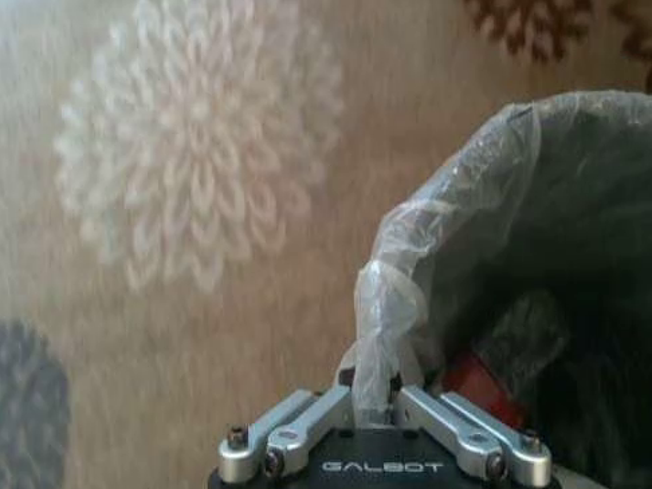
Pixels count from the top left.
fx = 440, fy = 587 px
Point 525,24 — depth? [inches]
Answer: 26.1 in.
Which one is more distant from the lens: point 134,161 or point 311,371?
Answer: Point 134,161.
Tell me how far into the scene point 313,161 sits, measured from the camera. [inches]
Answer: 25.0 in.
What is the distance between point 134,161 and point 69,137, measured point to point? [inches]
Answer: 4.6 in.
